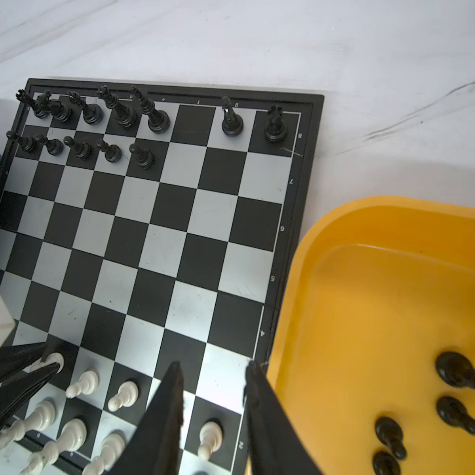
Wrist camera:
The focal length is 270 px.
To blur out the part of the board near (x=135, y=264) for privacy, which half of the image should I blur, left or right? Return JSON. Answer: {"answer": "left"}
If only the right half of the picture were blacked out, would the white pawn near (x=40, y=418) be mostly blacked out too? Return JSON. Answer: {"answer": "no"}
